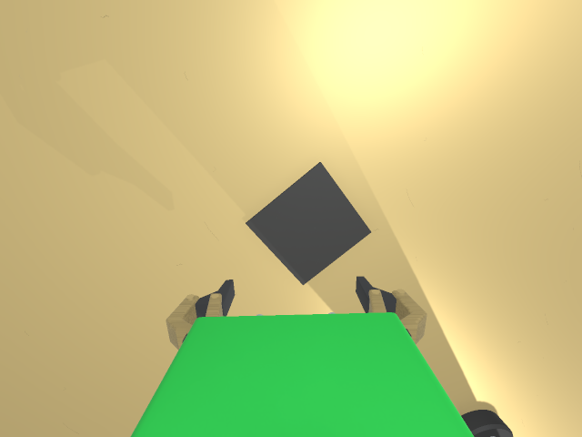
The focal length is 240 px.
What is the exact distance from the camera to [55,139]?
6.42 inches

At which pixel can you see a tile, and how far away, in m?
(309, 224), 0.202 m

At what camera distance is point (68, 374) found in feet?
0.70

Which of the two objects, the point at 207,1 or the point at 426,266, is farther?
the point at 426,266

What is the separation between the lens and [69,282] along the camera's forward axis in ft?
0.63

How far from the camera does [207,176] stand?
0.600 ft

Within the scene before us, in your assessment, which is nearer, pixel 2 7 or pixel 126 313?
pixel 2 7

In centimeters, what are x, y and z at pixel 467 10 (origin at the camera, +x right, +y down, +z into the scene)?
(12.8, -15.1, 17.5)

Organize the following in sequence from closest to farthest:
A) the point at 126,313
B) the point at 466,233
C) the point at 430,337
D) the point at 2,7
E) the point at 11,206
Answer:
the point at 2,7
the point at 11,206
the point at 126,313
the point at 466,233
the point at 430,337

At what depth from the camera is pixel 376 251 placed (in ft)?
0.73

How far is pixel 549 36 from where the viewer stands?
18.9 centimetres

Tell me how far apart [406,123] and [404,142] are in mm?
15

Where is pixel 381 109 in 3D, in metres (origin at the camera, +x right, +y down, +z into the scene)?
(0.070, -0.084, 0.187)

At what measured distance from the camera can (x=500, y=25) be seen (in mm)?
181

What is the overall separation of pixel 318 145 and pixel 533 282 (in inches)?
10.99

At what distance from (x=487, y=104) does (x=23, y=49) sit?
1.077ft

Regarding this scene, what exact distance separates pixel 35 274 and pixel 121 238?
7.1 centimetres

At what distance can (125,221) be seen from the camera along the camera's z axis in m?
0.18
